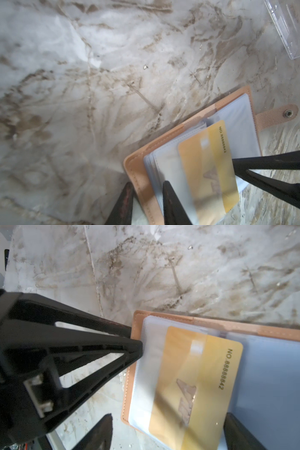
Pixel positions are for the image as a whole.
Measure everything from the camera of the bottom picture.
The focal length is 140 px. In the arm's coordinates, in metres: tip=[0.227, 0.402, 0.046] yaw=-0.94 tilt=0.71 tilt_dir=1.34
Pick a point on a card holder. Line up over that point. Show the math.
Card holder: at (298, 332)
Where the gripper would land: (178, 413)
Error right in the image ≈ 0.072 m
Error up in the image ≈ 0.055 m
Image right, in the arm's axes = (cos(yaw), sin(yaw)) = (cos(-0.94), sin(-0.94)) = (0.590, -0.808)
Image up, in the arm's axes = (-sin(yaw), cos(yaw)) = (0.808, 0.590)
Move = error right × image right + error up × image up = 0.072 × (0.590, -0.808) + 0.055 × (0.808, 0.590) = (0.087, -0.026) m
New position = tip + move = (0.227, 0.402) + (0.087, -0.026) = (0.314, 0.376) m
Distance to move = √(0.087² + (-0.026)²) = 0.091 m
Already lined up (within 0.02 m)? 0.091 ≥ 0.02, so no
